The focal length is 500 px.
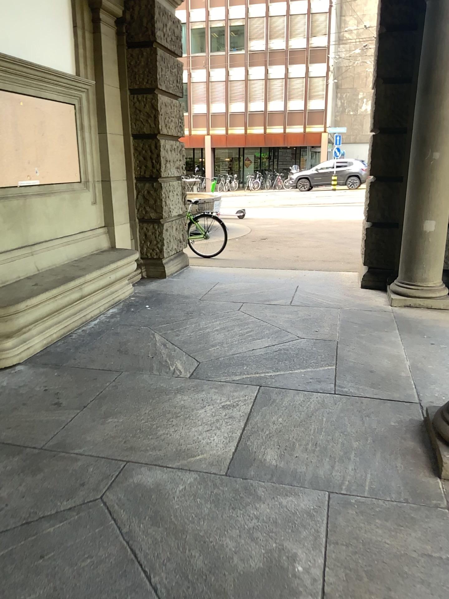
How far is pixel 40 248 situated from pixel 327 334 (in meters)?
2.64

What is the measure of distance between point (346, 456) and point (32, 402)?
74.2 inches

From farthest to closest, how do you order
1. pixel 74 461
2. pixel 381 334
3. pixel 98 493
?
pixel 381 334 → pixel 74 461 → pixel 98 493

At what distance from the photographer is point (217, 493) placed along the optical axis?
7.34ft

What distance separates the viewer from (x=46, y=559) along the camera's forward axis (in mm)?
1865

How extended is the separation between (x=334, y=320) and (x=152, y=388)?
6.65 feet

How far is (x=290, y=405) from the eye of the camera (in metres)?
3.05

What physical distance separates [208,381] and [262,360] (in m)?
0.53

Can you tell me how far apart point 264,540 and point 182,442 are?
2.62 ft

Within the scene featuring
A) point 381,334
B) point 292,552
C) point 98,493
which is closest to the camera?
point 292,552

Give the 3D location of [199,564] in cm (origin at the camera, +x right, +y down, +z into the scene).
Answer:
(-9, 100, 184)

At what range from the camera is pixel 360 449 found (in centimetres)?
257

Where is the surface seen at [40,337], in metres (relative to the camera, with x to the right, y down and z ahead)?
(-1.44, 0.35, 3.92)

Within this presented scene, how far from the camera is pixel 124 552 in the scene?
1892mm

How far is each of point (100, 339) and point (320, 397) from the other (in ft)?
6.33

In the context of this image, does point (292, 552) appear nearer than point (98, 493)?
Yes

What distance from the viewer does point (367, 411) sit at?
2.96m

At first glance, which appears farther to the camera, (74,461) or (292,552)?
(74,461)

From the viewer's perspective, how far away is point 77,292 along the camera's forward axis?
438 cm

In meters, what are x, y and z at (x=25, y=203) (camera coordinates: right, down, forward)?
(-1.71, -0.77, 4.30)

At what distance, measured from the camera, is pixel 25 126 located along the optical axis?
14.0 ft

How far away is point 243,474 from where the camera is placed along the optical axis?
237 cm
